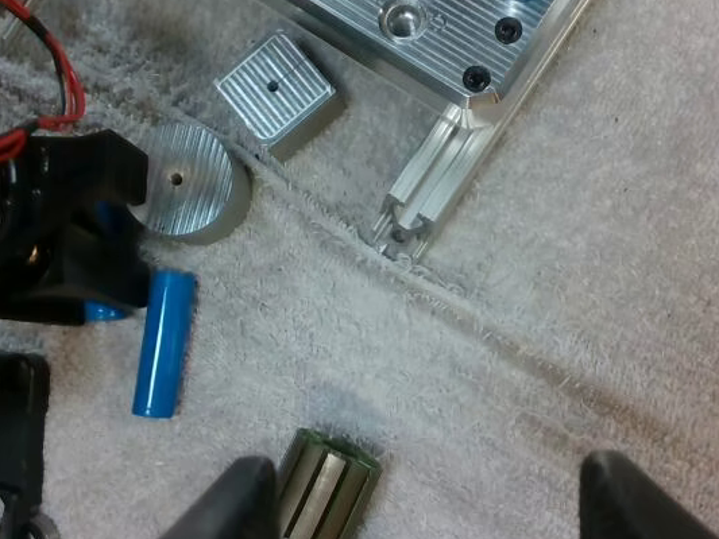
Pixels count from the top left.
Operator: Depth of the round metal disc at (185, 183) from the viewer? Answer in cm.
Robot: 35.1 centimetres
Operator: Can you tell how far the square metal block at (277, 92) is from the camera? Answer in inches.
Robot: 13.8 inches
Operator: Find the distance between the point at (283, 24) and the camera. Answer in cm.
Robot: 38.0 centimetres
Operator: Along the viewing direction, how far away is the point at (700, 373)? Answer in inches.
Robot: 13.3 inches
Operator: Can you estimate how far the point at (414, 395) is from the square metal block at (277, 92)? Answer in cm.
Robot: 14.3 centimetres
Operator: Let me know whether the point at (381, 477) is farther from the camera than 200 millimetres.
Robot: yes
